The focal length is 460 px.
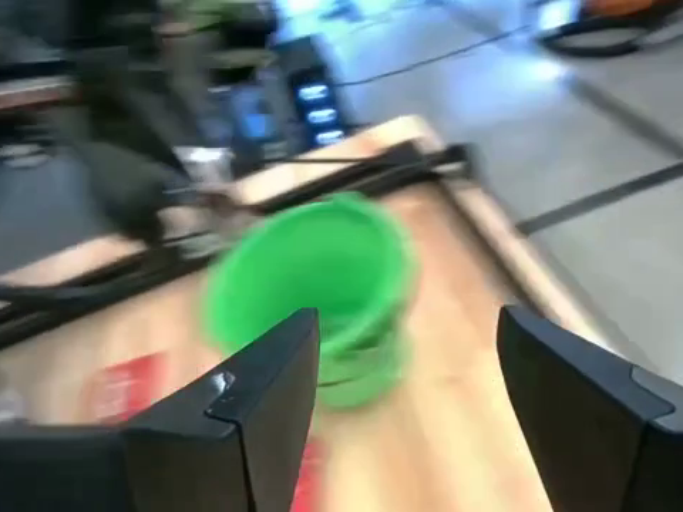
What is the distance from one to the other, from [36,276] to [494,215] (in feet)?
2.299

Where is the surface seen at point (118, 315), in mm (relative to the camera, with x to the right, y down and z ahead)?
(-291, 78, 628)

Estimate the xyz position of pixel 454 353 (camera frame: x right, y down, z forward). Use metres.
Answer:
(0.106, 0.091, 0.423)

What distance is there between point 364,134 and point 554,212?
118.0 centimetres

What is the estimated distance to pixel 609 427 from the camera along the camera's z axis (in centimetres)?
6.2

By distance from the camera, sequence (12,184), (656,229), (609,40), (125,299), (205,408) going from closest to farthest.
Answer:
(205,408)
(125,299)
(656,229)
(609,40)
(12,184)

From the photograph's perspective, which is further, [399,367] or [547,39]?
[547,39]

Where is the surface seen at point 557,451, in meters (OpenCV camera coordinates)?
(0.038, 0.034, 0.078)

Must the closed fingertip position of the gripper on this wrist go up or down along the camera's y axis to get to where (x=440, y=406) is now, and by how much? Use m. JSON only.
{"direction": "down", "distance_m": 0.112}

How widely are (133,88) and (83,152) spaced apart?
323mm

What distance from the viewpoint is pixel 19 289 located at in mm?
609

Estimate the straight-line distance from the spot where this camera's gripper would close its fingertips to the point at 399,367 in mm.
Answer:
322

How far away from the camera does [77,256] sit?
76.6cm

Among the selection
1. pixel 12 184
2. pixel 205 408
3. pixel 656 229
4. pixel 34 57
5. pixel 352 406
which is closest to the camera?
pixel 205 408

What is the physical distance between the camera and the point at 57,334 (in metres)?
0.640

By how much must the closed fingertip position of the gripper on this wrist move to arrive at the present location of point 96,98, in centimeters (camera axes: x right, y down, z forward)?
(-14.8, -10.1, 14.4)

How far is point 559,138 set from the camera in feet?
6.385

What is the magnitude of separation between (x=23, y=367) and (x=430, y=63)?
281.7 centimetres

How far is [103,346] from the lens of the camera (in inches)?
23.38

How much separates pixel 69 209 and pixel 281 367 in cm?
318.1

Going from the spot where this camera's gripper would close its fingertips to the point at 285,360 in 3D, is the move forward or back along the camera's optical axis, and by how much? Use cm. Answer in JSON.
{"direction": "back", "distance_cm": 3.0}

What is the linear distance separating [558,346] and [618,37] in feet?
9.632

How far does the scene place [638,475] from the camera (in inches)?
2.24

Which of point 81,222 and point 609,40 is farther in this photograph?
point 81,222

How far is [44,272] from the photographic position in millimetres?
760

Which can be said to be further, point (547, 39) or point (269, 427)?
point (547, 39)

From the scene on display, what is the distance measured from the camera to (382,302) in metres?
0.318
